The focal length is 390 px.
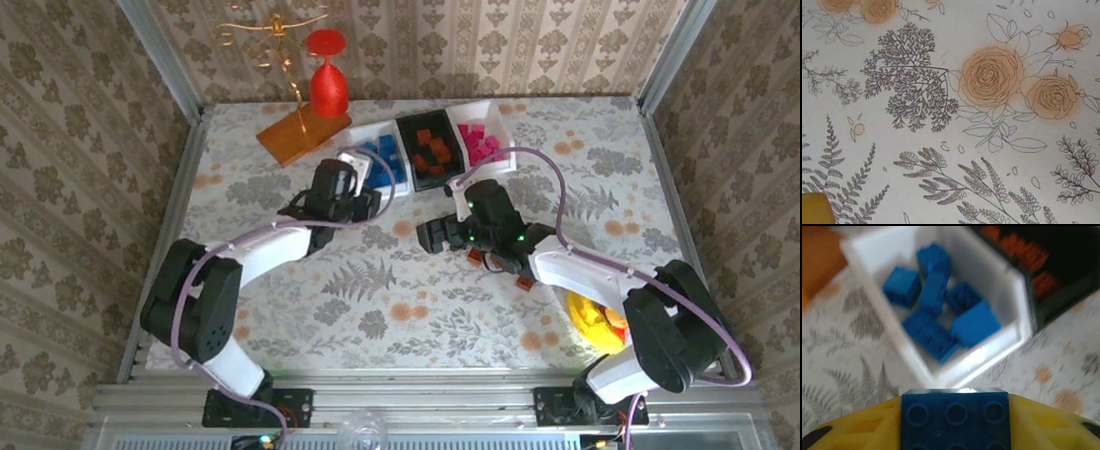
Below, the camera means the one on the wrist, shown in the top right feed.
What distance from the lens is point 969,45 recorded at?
0.813 ft

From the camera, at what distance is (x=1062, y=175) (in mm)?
202

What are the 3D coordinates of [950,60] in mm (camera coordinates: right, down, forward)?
(0, -33, 250)

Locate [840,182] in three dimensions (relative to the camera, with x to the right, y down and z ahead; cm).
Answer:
(-6.5, 4.1, 25.5)

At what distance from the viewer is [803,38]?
306 mm

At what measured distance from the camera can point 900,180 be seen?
0.787 feet

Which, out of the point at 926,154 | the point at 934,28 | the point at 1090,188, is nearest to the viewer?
the point at 1090,188

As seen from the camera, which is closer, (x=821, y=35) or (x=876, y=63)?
(x=876, y=63)

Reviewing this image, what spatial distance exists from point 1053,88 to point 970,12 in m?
0.08

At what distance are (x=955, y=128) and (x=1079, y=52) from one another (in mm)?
86

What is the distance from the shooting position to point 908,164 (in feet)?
0.79

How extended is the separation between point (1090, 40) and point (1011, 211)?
0.351ft

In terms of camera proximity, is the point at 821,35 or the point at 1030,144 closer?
the point at 1030,144

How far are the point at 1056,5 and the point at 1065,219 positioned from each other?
127mm

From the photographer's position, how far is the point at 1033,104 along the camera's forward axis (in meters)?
0.22

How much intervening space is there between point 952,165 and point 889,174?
0.132ft

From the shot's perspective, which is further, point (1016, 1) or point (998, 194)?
point (1016, 1)

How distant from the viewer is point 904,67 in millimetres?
262

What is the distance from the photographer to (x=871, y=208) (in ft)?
0.79

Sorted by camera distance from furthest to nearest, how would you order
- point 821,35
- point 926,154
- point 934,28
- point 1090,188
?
point 821,35
point 934,28
point 926,154
point 1090,188

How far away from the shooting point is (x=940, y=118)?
241 mm

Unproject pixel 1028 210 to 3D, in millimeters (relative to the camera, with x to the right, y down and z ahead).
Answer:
(41, 51, 205)

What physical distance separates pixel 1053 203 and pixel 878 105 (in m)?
0.13
